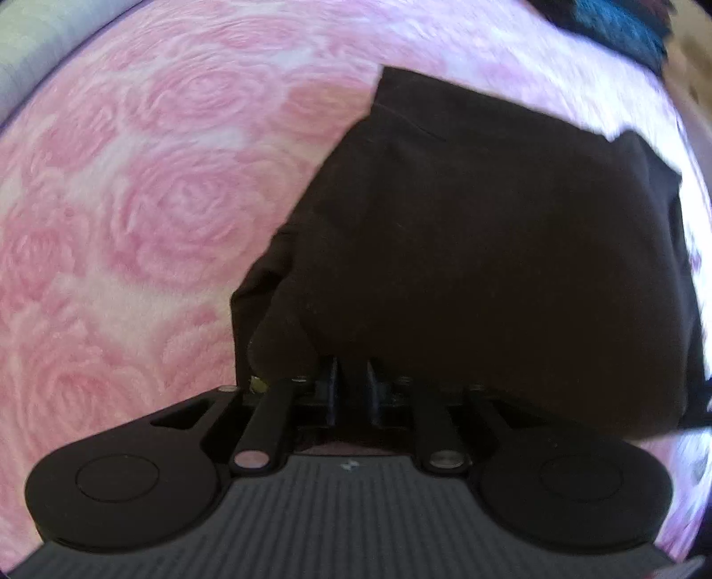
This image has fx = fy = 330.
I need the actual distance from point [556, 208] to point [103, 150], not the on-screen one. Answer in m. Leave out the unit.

0.323

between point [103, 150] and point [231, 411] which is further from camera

point [103, 150]

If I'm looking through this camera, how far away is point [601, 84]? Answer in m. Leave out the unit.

0.305

